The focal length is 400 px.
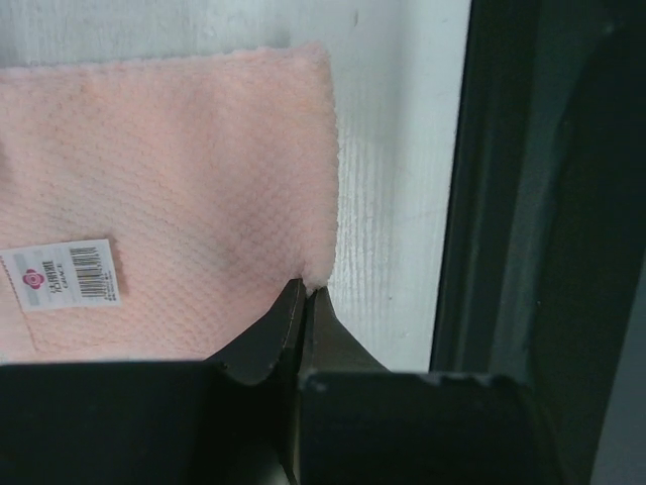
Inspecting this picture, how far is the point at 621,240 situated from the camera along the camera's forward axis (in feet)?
0.782

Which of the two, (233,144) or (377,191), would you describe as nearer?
(233,144)

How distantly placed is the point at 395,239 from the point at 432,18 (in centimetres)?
10.9

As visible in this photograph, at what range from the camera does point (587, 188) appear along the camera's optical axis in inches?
8.88

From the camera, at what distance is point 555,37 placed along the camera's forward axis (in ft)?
0.656

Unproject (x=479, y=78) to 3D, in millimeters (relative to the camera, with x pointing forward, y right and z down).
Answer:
(199, 80, -85)

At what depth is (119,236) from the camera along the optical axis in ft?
0.572

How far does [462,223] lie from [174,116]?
0.506 ft

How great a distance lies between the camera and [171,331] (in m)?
0.186

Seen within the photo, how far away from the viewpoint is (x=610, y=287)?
9.67 inches

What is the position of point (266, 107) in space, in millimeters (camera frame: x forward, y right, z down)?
(155, -21, -54)

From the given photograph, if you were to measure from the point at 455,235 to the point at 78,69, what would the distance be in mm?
195

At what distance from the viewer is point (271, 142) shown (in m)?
0.160

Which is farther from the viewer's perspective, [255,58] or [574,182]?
[574,182]

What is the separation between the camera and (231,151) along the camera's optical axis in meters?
0.162

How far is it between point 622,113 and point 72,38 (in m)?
0.277

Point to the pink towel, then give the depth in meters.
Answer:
[182, 183], 0.168 meters

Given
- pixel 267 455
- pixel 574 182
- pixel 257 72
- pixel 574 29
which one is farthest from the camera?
pixel 574 182
